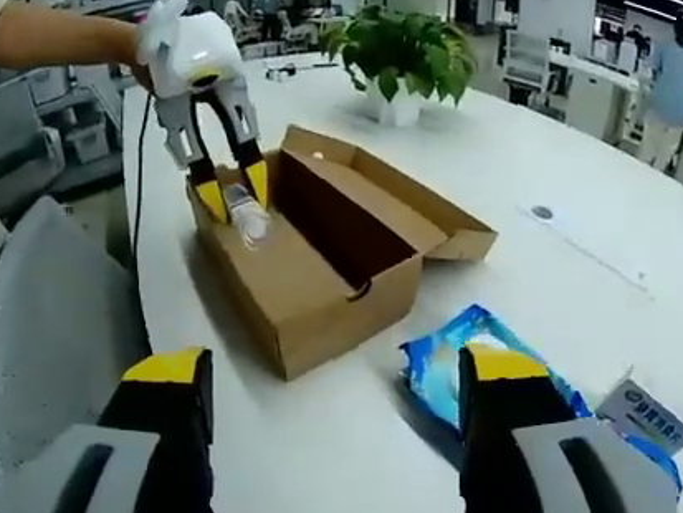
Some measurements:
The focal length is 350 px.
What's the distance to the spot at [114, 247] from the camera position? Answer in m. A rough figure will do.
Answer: about 1.63 meters
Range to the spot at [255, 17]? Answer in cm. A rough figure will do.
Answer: about 492 centimeters
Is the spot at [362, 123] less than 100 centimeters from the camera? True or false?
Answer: true
